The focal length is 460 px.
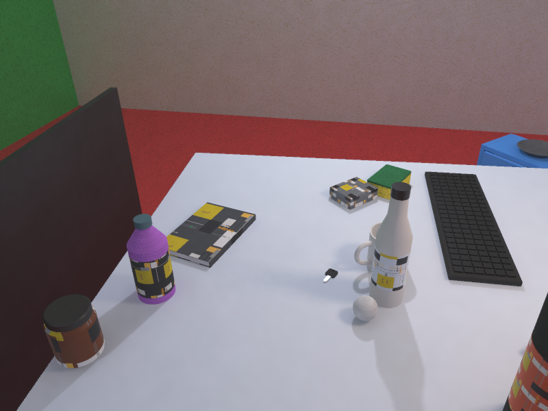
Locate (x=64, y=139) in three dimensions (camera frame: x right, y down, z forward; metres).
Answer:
(-0.502, -0.159, 1.103)

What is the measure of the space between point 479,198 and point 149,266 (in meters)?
0.78

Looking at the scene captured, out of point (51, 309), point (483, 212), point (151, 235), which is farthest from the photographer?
point (483, 212)

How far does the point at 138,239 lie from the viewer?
2.562 ft

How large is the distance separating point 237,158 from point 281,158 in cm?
13.2

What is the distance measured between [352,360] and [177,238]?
0.46 metres

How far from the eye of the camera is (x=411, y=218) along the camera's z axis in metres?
1.06

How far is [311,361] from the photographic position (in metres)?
0.72

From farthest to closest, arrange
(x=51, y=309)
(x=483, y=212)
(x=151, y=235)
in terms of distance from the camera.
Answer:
1. (x=483, y=212)
2. (x=151, y=235)
3. (x=51, y=309)

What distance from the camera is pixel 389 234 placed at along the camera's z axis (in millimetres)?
747

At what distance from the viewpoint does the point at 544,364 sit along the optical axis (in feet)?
1.73

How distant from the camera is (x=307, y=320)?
2.617 feet

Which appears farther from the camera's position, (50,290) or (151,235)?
(50,290)

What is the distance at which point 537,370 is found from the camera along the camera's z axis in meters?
0.54

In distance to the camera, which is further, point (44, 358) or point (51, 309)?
point (44, 358)

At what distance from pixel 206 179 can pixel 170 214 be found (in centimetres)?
19.0

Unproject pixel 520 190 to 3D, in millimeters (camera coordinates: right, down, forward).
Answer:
(624, -39, 1166)

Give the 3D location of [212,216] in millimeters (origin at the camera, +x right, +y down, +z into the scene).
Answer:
(-142, 25, 1064)

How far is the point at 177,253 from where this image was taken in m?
0.95

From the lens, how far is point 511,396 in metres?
0.60

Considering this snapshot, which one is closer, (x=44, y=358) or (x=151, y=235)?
(x=151, y=235)

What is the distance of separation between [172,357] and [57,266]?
1.721 ft

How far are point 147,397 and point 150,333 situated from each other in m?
0.13
